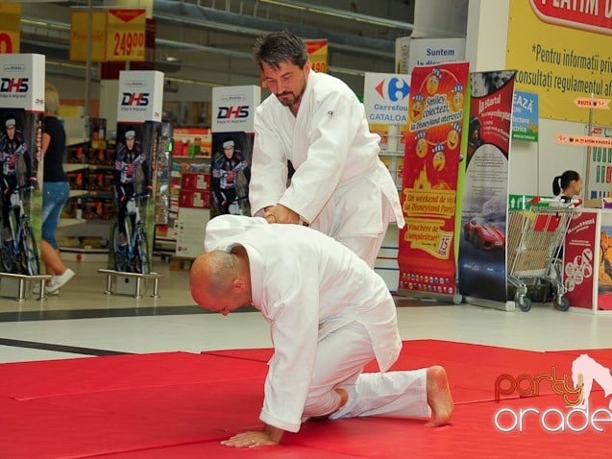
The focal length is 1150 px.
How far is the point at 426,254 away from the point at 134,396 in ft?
20.9

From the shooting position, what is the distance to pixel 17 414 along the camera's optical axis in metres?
3.71

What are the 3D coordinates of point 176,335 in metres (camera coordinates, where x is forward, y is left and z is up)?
(6.75, 0.76, -0.62)

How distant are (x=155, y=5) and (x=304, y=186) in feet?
46.0

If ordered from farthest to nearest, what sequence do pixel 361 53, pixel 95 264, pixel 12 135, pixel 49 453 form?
pixel 361 53 → pixel 95 264 → pixel 12 135 → pixel 49 453

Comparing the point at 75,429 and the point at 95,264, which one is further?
the point at 95,264

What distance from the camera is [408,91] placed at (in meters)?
10.8

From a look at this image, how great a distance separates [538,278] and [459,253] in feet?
2.44

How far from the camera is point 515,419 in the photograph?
3.97 meters

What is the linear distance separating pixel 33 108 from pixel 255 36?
1434 cm

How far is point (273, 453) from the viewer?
327cm

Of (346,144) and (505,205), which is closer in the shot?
(346,144)

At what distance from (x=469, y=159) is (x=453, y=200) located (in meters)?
0.38

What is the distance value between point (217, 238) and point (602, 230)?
6.86m

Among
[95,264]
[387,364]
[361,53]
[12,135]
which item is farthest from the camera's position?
[361,53]

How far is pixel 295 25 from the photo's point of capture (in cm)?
1925

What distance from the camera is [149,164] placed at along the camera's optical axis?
9121 millimetres

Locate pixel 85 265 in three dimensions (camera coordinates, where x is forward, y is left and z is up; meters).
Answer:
(12.75, 2.45, -0.40)

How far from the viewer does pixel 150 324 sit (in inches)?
288

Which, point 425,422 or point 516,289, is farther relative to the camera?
point 516,289

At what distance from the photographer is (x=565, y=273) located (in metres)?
10.1

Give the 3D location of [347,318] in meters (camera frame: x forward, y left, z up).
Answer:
(3.65, -0.13, -0.28)

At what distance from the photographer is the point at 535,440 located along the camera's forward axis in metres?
3.65
